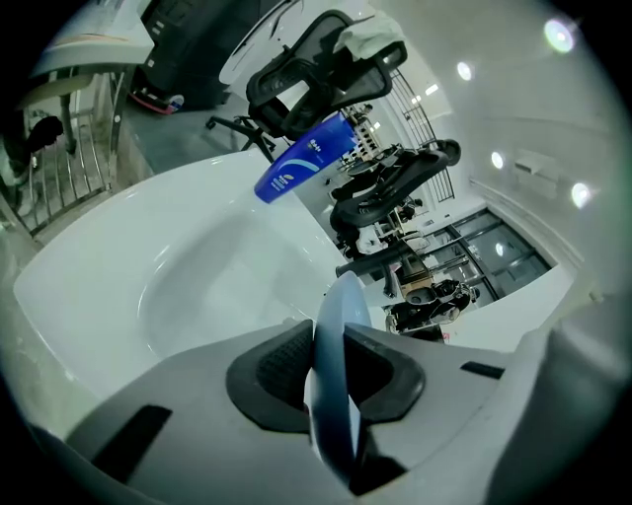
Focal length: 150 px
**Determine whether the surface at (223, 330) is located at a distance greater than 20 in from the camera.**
No.

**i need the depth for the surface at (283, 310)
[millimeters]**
329 mm.

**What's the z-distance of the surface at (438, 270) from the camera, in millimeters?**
3728 mm.

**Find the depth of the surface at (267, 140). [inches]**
42 in.

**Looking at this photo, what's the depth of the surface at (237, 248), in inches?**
10 in.

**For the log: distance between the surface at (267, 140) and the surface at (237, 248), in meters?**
1.29 m.

